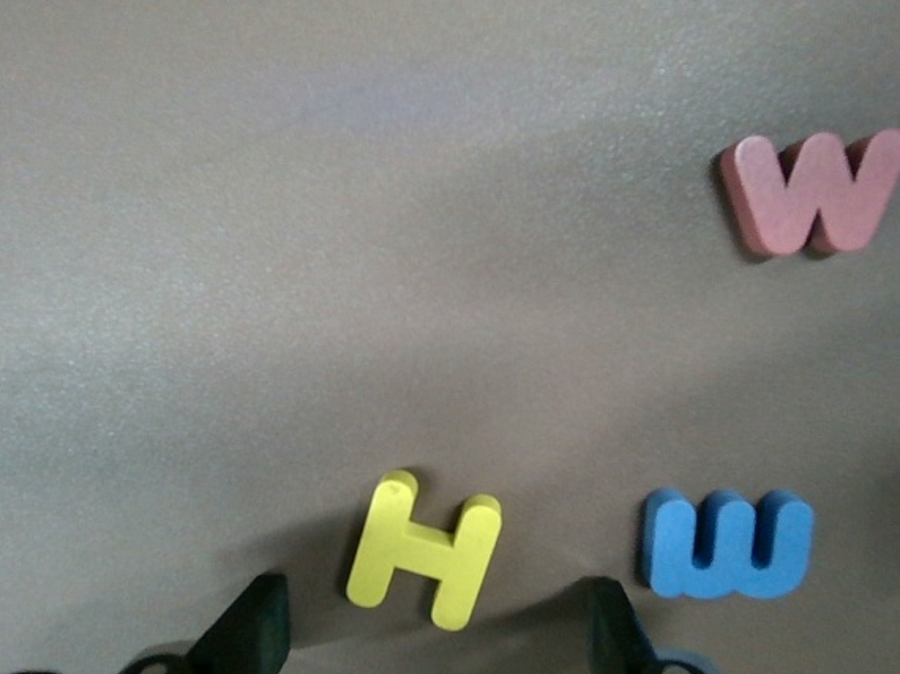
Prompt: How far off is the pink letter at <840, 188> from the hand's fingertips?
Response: 0.140 m.

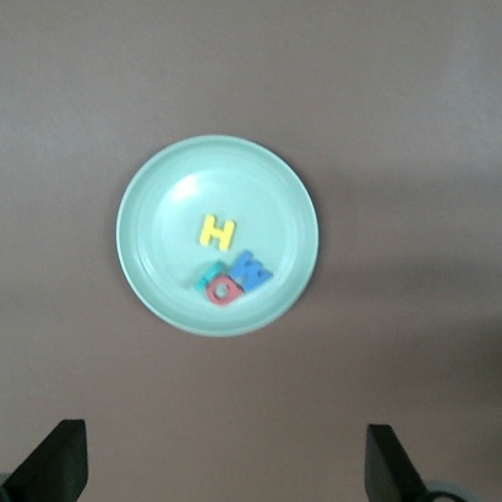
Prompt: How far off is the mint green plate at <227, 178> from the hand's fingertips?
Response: 0.351 m.

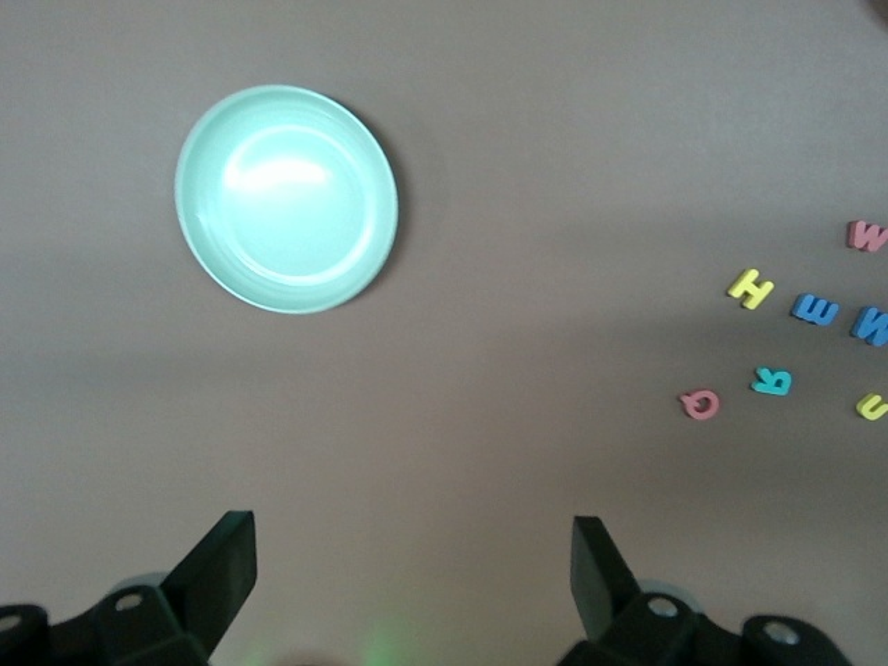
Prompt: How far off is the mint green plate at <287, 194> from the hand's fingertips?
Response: 0.413 m.

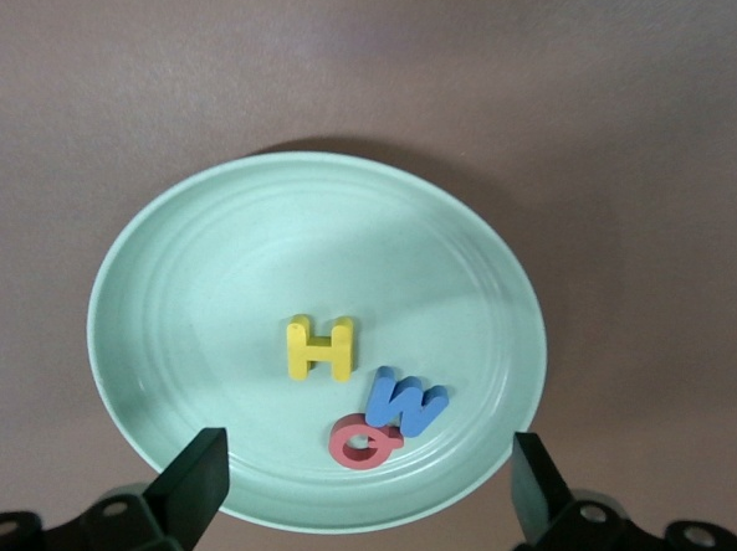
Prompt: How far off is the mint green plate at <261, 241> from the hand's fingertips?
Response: 0.102 m.

